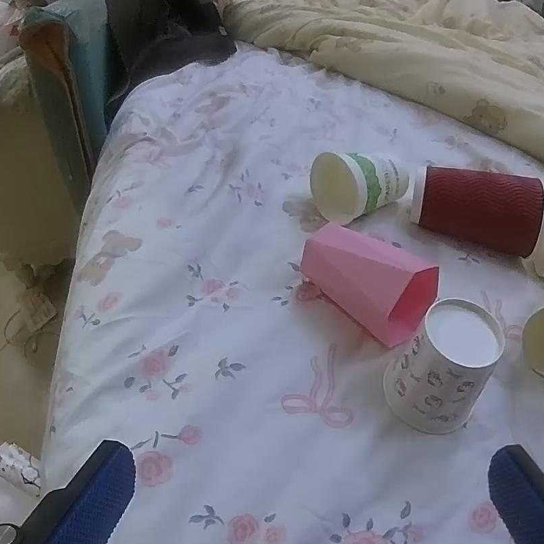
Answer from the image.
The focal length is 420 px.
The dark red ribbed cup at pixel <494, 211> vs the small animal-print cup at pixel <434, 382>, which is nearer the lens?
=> small animal-print cup
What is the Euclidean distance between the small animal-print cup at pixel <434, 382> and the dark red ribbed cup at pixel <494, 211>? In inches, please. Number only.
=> 8.0
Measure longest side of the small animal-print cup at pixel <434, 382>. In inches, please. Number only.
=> 3.6
